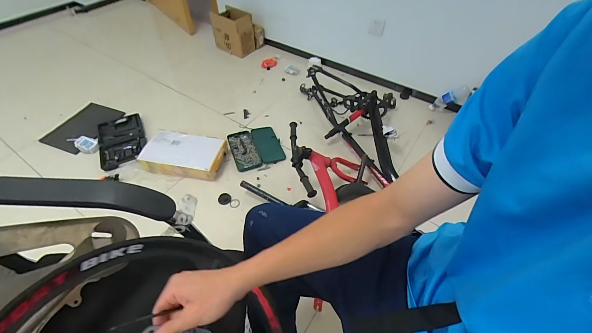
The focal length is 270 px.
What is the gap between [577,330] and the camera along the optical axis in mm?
205

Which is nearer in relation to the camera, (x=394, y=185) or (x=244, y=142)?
(x=394, y=185)

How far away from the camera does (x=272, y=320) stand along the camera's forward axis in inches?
19.19

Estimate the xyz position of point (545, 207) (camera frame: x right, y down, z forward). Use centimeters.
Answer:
(20.3, 3.3, 22.2)

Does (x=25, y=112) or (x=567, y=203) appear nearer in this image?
(x=567, y=203)

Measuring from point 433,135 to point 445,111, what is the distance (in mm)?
202

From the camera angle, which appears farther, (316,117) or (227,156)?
(316,117)

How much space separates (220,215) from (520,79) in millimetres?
1060

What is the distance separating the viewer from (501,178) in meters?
0.249

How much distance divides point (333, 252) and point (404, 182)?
137 millimetres

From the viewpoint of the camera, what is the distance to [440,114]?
153.7cm

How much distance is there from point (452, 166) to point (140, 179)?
50.35 inches

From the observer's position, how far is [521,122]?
0.229m

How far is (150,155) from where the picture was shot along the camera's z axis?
49.58 inches

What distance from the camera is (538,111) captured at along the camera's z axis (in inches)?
8.71

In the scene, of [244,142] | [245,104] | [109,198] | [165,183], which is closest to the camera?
[109,198]

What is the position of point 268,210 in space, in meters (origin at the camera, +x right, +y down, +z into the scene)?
(-0.058, 0.093, 0.577)

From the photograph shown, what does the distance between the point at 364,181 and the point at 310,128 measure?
536 millimetres

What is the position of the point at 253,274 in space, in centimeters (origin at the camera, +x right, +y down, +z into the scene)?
(-5.7, 14.4, 36.4)

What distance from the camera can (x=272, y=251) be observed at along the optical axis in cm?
38.0

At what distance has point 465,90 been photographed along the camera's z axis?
1460 millimetres

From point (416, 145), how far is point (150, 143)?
51.08 inches

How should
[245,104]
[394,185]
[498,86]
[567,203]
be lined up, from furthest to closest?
[245,104], [394,185], [498,86], [567,203]
